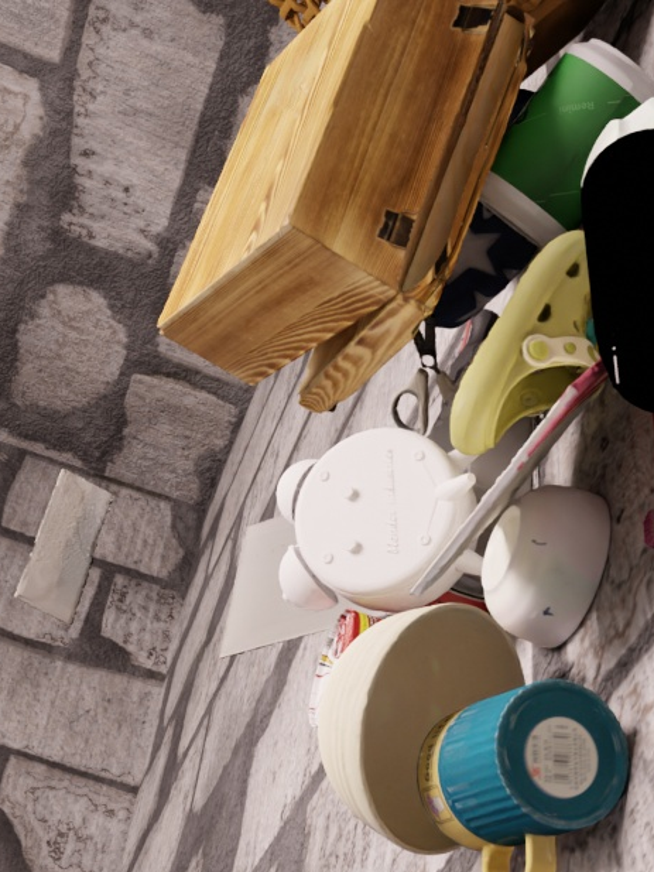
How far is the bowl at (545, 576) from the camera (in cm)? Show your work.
Edge pixels: (545, 485), (545, 649)
Real size parallel to the image plane ≈ 10.6 cm
Size in the image = 649 - 485 = 164 px
Focal length ≈ 1300 px
Distance = focal length · real size / size in the image = 1300 · 10.6 / 164 = 84.0 cm
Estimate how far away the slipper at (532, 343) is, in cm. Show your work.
Edge pixels: (581, 231), (460, 453)
Real size parallel to the image plane ≈ 17.3 cm
Size in the image = √((581 - 460)² + (453 - 231)²) = 253 px
Distance = focal length · real size / size in the image = 1300 · 17.3 / 253 = 88.9 cm
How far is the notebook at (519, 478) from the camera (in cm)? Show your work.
Edge pixels: (603, 363), (423, 594)
Real size parallel to the image plane ≈ 17.7 cm
Size in the image = √((603 - 423)² + (594 - 363)²) = 293 px
Distance = focal length · real size / size in the image = 1300 · 17.7 / 293 = 78.5 cm
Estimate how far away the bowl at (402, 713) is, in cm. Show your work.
Edge pixels: (468, 606), (376, 832)
Real size parallel to the image plane ≈ 15.0 cm
Size in the image = √((468 - 376)² + (832 - 606)²) = 244 px
Distance = focal length · real size / size in the image = 1300 · 15.0 / 244 = 79.9 cm
